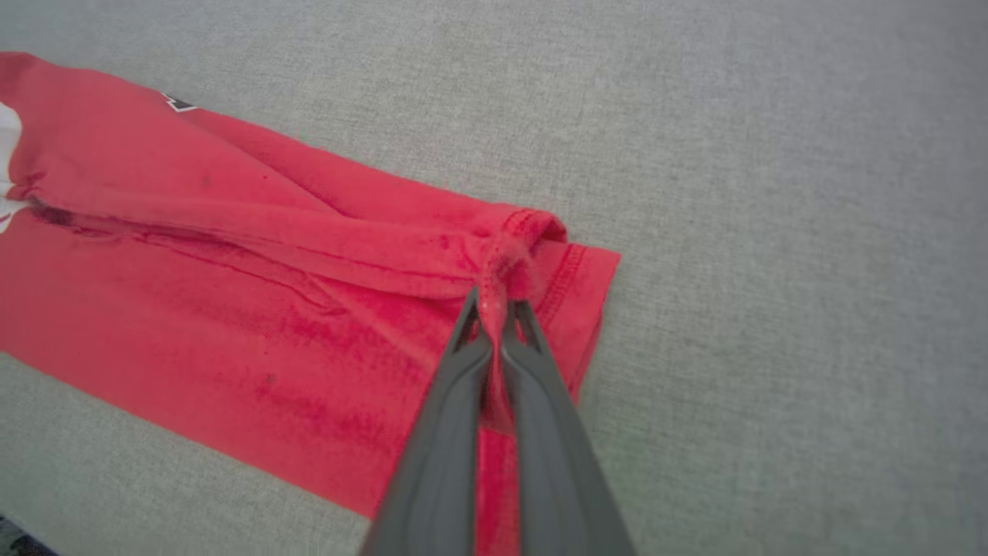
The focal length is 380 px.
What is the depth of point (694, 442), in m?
0.13
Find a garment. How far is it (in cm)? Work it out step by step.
Location: (238, 275)
Opposite edges: (219, 449), (313, 148)
Apparent size = sqrt((313 - 219)^2 + (449 - 148)^2) = 315 px
Actual size ≈ 13.9 cm
Distance = focal length * actual size / apparent size = 380 * 13.9 / 315 = 16.8 cm
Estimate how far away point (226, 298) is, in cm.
16.7
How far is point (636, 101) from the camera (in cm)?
18.1
